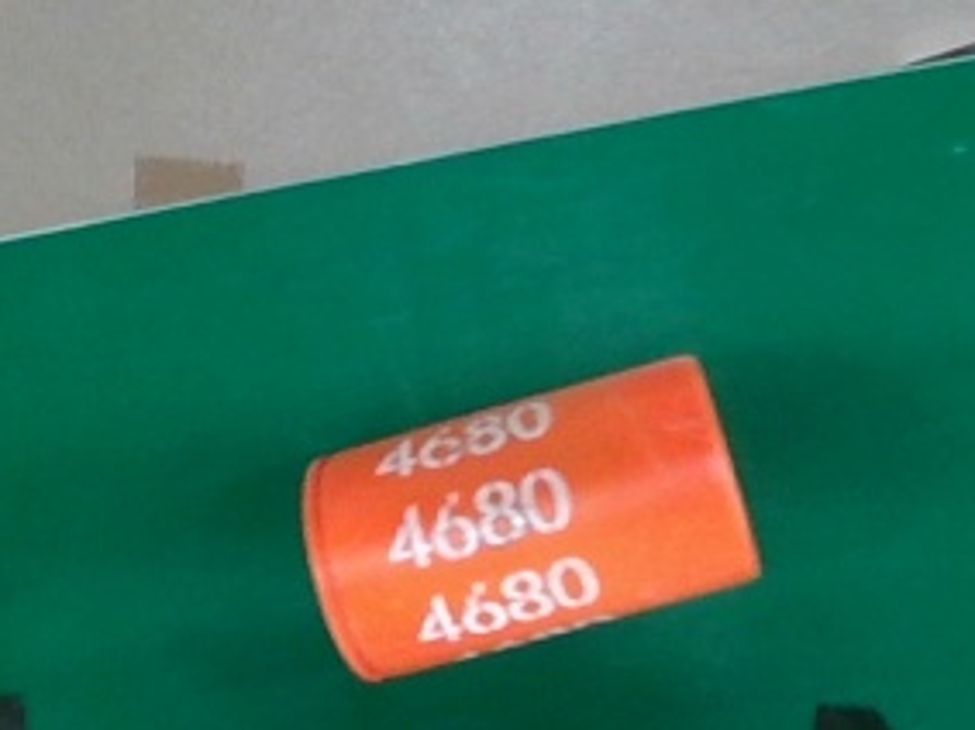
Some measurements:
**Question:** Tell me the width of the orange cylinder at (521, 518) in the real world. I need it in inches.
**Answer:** That'd be about 1.4 inches.

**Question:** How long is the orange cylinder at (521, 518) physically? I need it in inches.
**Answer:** Best guess, 2.6 inches.

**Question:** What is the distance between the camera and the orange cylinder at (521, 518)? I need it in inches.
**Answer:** 8.0 inches or so.

